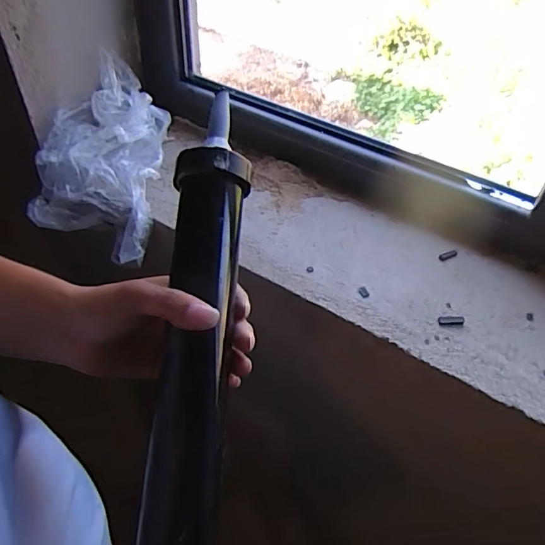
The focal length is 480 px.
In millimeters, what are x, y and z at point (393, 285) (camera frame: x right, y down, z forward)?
(155, 17, 618)

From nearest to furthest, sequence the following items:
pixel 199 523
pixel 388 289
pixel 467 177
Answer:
pixel 199 523
pixel 388 289
pixel 467 177

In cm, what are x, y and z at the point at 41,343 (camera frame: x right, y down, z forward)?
(-18.2, 5.6, 38.0)

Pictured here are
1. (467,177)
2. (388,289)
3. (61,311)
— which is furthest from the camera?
(467,177)

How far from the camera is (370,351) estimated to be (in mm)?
665

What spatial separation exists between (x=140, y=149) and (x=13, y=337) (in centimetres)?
43.4

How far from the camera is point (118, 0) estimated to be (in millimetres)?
750

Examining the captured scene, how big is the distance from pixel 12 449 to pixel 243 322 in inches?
7.27

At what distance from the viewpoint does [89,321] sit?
36.1 centimetres

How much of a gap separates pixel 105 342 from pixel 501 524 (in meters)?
0.979

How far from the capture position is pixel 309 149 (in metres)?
0.742

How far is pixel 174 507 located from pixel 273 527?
106.7 centimetres

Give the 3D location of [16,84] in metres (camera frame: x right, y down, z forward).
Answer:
(-0.340, -0.250, 0.641)

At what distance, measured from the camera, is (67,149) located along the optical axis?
69.2cm

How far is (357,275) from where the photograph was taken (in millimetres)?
624

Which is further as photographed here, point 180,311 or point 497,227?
point 497,227

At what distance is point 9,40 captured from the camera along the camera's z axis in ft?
2.028

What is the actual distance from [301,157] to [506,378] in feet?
1.400

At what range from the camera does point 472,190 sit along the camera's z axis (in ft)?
2.176

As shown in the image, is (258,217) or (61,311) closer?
(61,311)

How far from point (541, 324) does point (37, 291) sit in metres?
0.553

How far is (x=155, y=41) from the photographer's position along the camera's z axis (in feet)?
2.560
